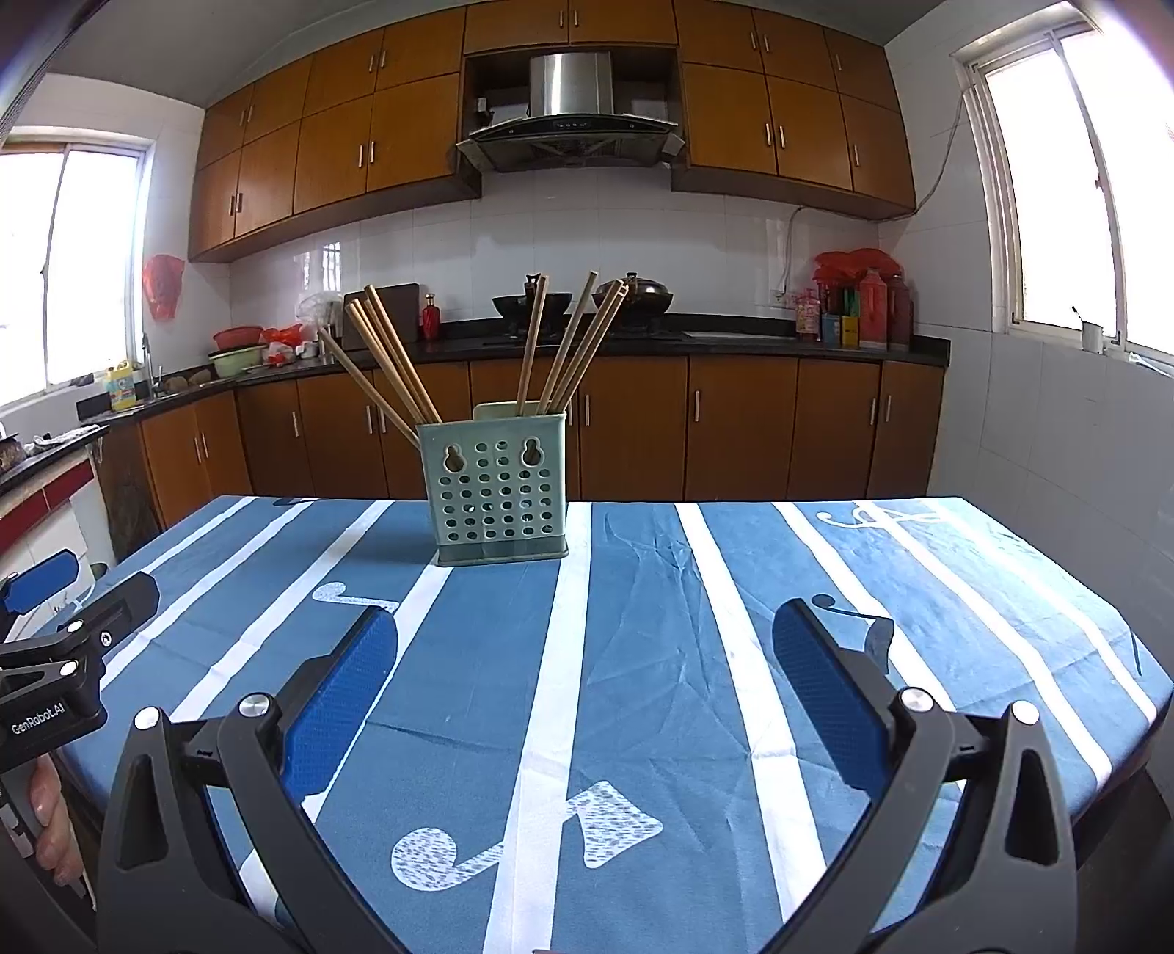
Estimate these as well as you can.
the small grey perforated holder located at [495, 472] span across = 12.6 centimeters
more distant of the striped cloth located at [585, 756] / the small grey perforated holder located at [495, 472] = the small grey perforated holder
